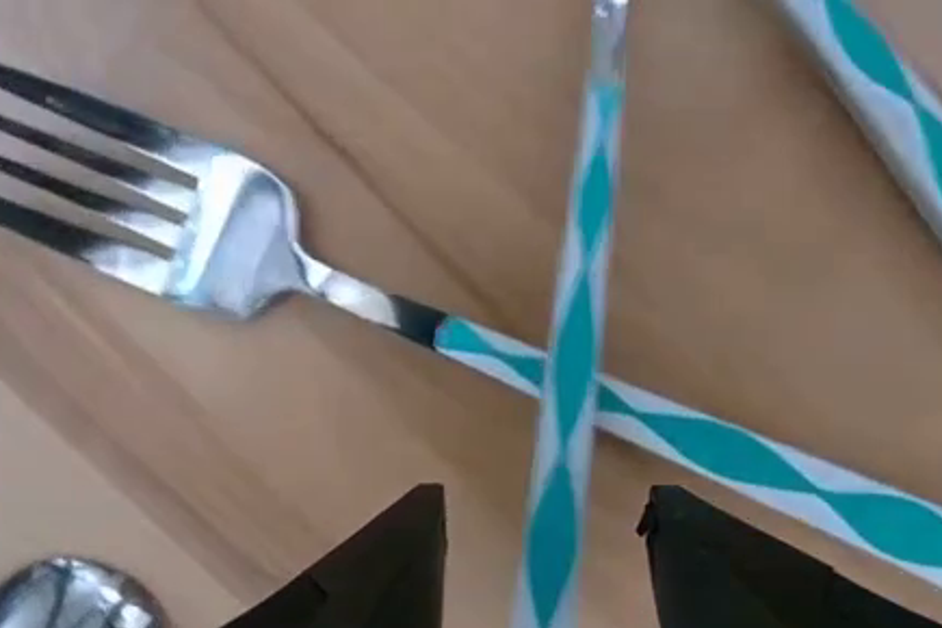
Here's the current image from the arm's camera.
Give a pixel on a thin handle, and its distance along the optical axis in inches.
column 557, row 464, 4.5 inches
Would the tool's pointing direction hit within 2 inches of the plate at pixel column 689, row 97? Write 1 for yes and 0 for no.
No plate in view, so I can't say.
